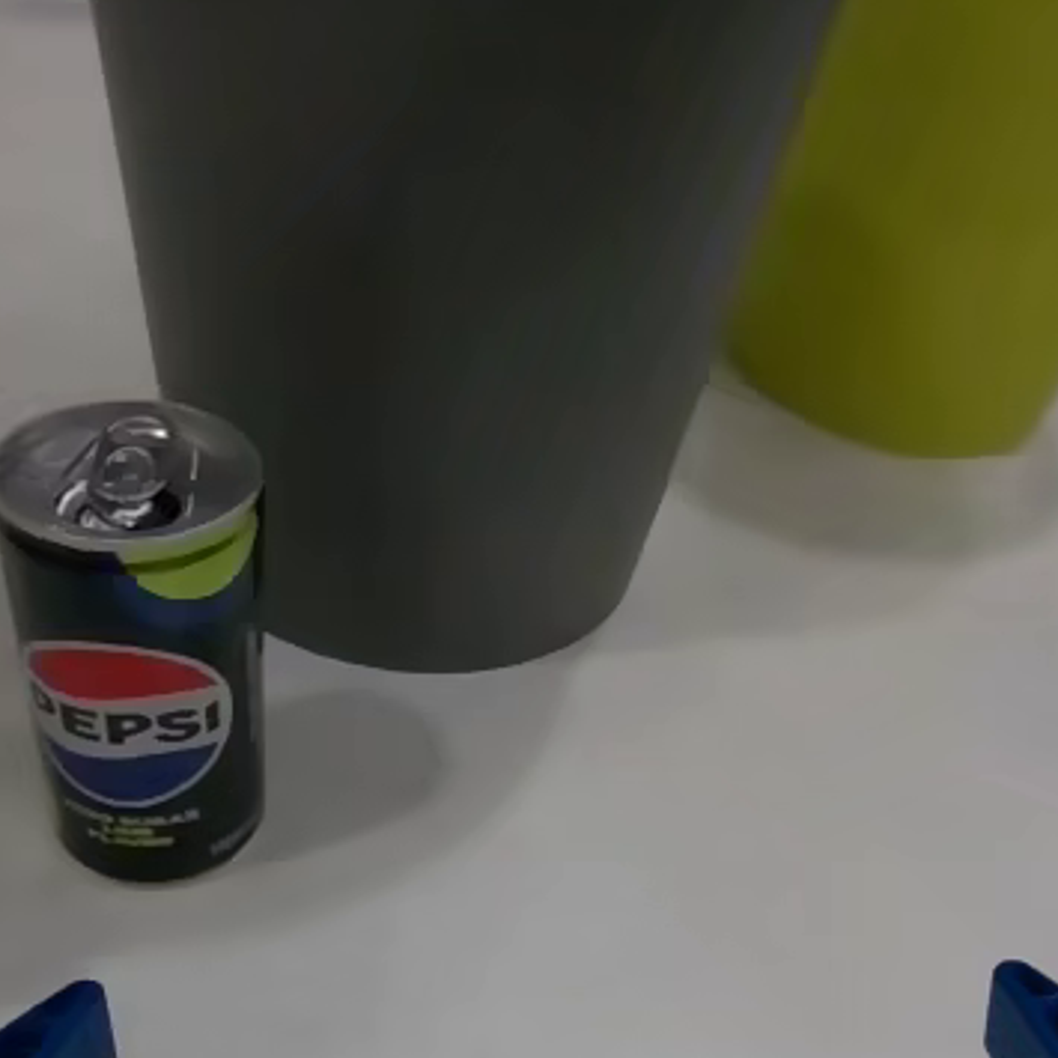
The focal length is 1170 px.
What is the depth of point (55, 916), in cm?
26.9
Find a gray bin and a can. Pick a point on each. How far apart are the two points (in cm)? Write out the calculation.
Gray bin: pixel (475, 165), depth ≈ 24.4 cm
Can: pixel (135, 642), depth ≈ 23.0 cm
Offset across the image ≈ 12.0 cm
Depth offset = 24.4 - 23.0 = 1.4 cm
Total distance = √(offset across the image² + depth offset²) = √(12.0² + 1.4²) = 12.1 cm
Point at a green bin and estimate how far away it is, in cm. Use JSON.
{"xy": [1002, 135], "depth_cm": 40.8}
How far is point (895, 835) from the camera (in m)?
0.332
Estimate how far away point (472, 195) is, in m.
0.249
